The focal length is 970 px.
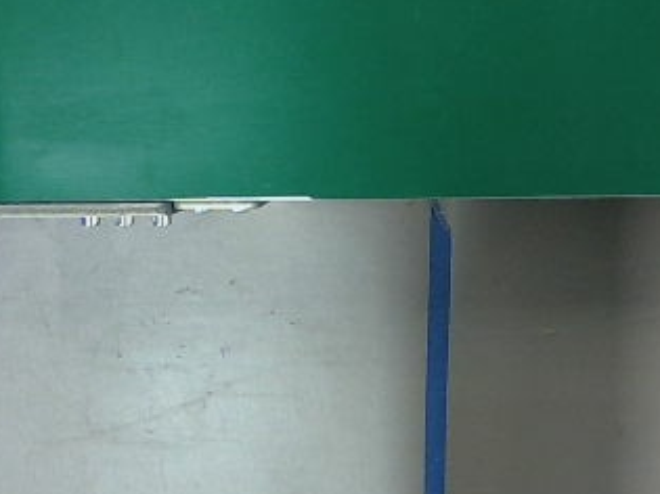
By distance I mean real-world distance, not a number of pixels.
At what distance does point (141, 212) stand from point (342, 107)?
8.8 centimetres

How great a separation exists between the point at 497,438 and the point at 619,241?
0.109 metres

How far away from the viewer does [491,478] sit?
1.508ft

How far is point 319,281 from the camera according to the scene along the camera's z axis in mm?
453

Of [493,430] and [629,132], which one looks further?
[493,430]

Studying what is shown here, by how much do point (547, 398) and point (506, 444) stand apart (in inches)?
1.18

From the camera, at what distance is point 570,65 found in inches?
14.47

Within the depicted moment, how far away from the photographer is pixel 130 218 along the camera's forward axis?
0.391m

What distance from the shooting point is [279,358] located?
0.458 m

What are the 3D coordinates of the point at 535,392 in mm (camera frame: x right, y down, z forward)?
(97, 69, 454)

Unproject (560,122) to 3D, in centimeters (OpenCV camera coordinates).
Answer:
(8.8, -4.7, 37.0)

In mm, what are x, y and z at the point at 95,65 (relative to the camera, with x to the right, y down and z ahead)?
(-89, -69, 376)

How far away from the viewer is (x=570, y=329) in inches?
17.69

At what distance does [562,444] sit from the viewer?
17.96 inches

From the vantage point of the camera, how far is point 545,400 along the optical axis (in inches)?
17.87

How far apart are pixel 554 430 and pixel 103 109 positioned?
0.821 feet

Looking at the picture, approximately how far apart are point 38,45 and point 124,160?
5.3 cm

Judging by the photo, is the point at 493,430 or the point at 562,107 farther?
the point at 493,430

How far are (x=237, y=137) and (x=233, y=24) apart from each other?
0.138ft

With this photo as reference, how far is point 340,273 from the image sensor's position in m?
0.452

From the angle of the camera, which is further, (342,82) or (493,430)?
(493,430)
